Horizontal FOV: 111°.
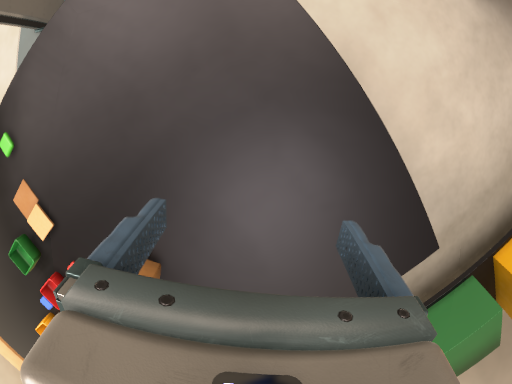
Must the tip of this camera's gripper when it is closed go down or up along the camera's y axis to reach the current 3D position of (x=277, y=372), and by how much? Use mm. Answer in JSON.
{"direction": "down", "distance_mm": 19}

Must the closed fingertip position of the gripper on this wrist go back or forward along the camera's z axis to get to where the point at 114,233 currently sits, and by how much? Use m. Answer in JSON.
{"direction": "back", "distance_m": 0.050}

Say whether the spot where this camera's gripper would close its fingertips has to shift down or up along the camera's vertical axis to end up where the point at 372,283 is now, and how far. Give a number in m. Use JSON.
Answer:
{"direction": "down", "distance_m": 0.022}

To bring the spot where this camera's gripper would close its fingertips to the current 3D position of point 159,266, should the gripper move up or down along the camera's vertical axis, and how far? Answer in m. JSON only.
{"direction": "down", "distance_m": 0.114}

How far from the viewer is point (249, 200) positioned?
40.4 cm

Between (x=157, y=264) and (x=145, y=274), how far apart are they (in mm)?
37

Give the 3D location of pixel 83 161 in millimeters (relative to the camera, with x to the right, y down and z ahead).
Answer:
(-295, -52, 384)

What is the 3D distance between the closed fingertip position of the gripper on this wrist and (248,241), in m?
0.275

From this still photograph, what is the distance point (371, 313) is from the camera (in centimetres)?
6.8

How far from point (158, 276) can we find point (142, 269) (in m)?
0.037

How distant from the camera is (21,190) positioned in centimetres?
40.1

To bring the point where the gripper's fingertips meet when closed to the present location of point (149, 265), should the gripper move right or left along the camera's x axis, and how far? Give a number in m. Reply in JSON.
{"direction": "left", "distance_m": 0.189}

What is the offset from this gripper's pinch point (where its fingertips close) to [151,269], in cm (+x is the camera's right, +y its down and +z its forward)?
(-18.3, 11.6, 26.4)

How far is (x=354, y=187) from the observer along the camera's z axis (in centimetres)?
39.4

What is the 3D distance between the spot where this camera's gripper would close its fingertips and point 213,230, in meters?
0.274

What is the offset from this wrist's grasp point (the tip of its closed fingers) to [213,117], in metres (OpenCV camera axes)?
(-0.059, -0.126, 0.197)

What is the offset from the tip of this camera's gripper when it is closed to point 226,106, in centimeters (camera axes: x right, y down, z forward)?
(-4.0, -14.0, 19.2)

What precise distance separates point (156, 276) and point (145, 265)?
1.13 inches

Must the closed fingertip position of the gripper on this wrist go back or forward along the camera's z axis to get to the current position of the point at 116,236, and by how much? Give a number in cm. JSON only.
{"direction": "back", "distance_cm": 5.3}

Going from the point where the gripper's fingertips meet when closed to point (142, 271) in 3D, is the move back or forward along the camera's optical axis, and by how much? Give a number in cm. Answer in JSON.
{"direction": "forward", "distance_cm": 25.1}
